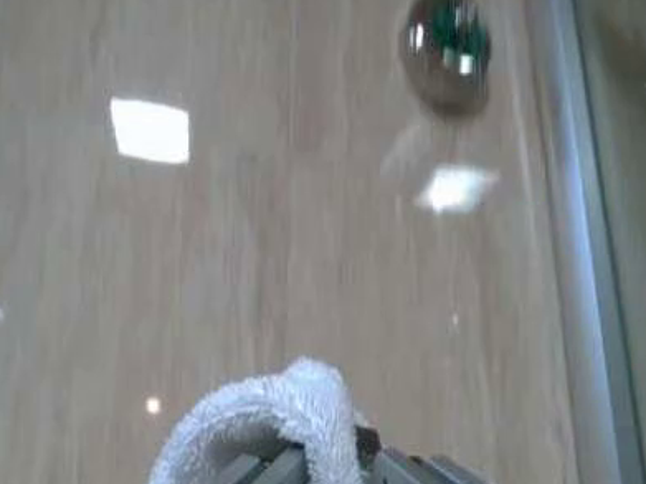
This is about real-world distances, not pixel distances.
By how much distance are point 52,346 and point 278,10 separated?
28.4cm

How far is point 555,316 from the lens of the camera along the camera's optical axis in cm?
51.7

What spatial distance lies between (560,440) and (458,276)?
0.141 meters

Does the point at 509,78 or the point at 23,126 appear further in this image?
the point at 509,78

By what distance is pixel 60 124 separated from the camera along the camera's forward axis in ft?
1.319

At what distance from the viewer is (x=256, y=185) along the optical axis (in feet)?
1.489

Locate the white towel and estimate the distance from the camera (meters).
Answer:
(268, 431), 0.180 meters

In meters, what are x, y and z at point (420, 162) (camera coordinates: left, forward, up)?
(-0.091, 0.506, 0.055)

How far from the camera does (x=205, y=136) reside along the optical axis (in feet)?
1.463

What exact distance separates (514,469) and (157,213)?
340mm

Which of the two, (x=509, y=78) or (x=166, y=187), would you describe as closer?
(x=166, y=187)

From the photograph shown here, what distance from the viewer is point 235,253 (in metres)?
0.440

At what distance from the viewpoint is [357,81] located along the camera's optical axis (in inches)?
19.74

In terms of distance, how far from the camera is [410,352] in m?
0.466

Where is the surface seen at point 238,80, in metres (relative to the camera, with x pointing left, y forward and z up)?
(0.072, 0.464, 0.104)

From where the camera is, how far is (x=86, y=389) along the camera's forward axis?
0.388 metres

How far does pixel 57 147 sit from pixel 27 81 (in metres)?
0.042
